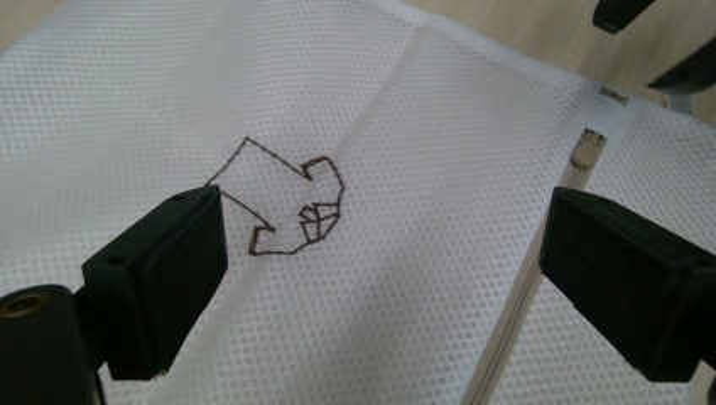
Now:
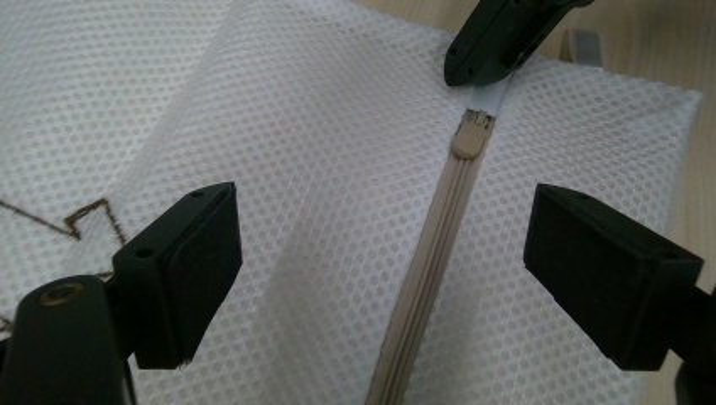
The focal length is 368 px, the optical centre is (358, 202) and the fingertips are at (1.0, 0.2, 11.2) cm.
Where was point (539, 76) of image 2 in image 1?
[642, 114]
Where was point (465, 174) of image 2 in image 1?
[579, 178]
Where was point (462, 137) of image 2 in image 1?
[579, 151]
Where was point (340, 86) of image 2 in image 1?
[486, 105]
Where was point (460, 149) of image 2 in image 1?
[577, 159]
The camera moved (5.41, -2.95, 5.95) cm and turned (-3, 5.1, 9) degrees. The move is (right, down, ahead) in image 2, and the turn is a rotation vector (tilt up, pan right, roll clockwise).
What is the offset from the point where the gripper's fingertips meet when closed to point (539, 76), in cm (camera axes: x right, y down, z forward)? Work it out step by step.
In image 1: (642, 114)
Lens distortion: small
With the camera's turn undone = (642, 114) rotated by (3, -5.1, -9) degrees = (580, 60)
Parallax in x = 580 - 539 = 41 px
Pixels from centre = 580 - 358 = 222 px
Depth = (focal length * move right - pixels from centre * move ahead) / parallax = (368 * 5.41 - 222 * 5.95) / 41 = (1990.88 - 1320.9) / 41 = 669.98 / 41 = 16.3 cm
Right of the camera = (x - centre x) * depth / focal length = (539 - 358) * 16.3 / 368 = 8.0 cm
Down from the camera = (y - centre y) * depth / focal length = (76 - 202) * 16.3 / 368 = -5.6 cm
From the fingertips = (right, down, depth) - fingertips = (8.0, -5.6, 16.3) - (1.0, 0.2, 11.2) = (7.0, -5.8, 5.1) cm
Between the fingers? no
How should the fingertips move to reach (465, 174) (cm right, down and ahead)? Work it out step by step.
In image 1: (579, 178)
Lens distortion: small
With the camera's turn undone = (579, 178) rotated by (3, -5.1, -9) degrees = (530, 130)
Parallax in x = 530 - 465 = 65 px
Pixels from centre = 530 - 358 = 172 px
Depth = (focal length * move right - pixels from centre * move ahead) / parallax = (368 * 5.41 - 172 * 5.95) / 65 = (1990.88 - 1023.4) / 65 = 967.48 / 65 = 14.9 cm
Right of the camera = (x - centre x) * depth / focal length = (465 - 358) * 14.9 / 368 = 4.3 cm
Down from the camera = (y - centre y) * depth / focal length = (174 - 202) * 14.9 / 368 = -1.1 cm
From the fingertips = (right, down, depth) - fingertips = (4.3, -1.1, 14.9) - (1.0, 0.2, 11.2) = (3.3, -1.3, 3.7) cm
Between the fingers? no
